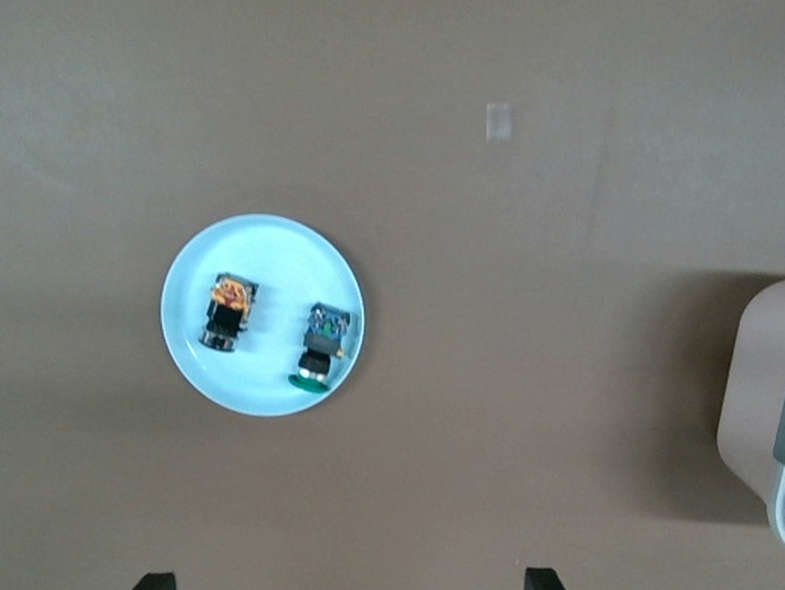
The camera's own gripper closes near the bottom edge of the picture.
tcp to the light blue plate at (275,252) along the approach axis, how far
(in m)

0.387

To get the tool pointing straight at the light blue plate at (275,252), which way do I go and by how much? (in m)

0.098 to the left / 0.129 up

